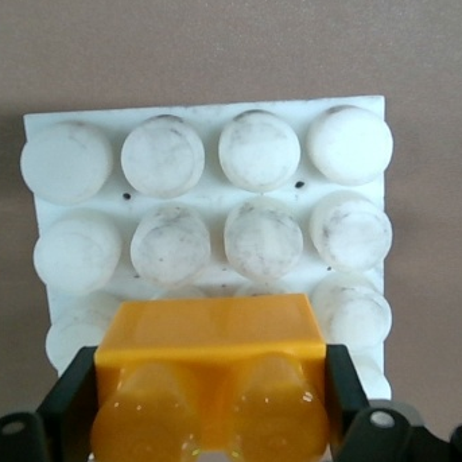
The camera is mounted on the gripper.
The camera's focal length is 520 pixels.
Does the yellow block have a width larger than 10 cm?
no
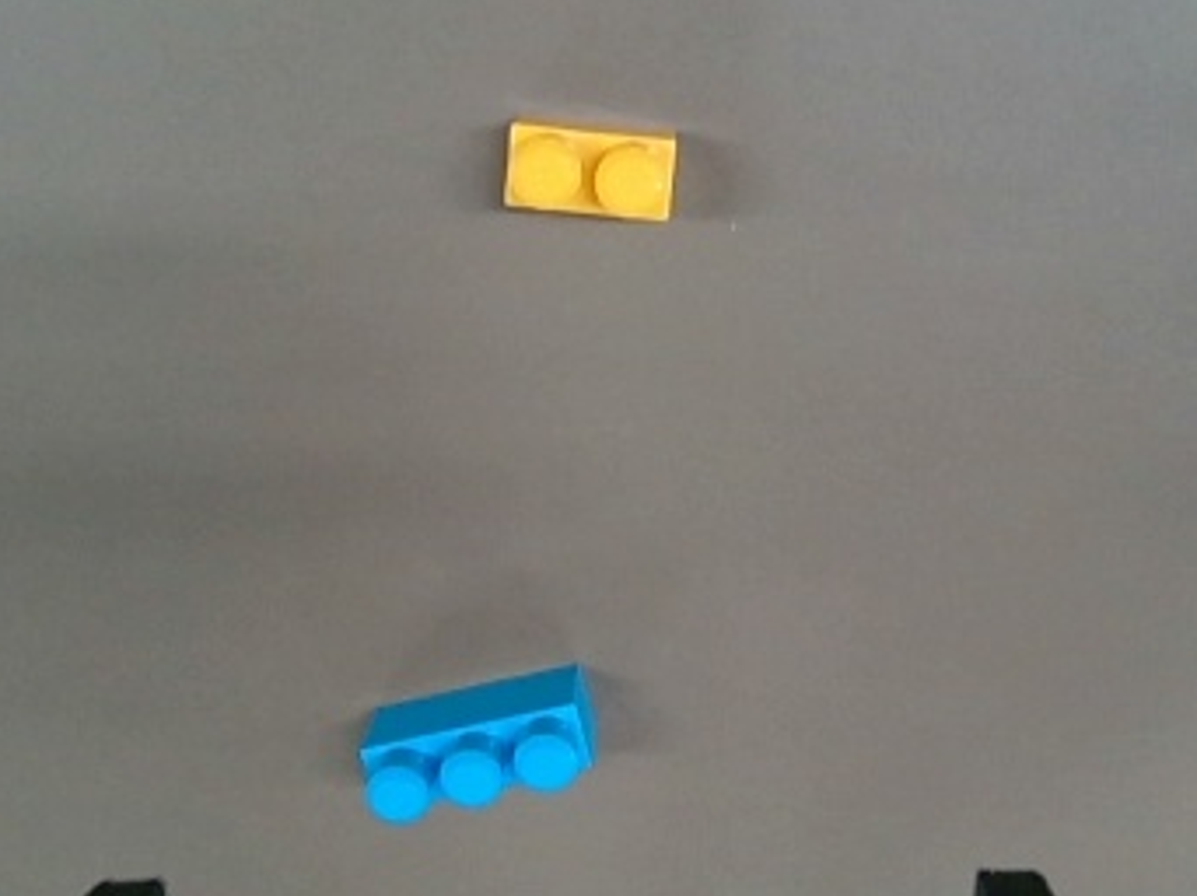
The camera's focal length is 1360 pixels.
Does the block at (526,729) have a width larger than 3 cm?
yes
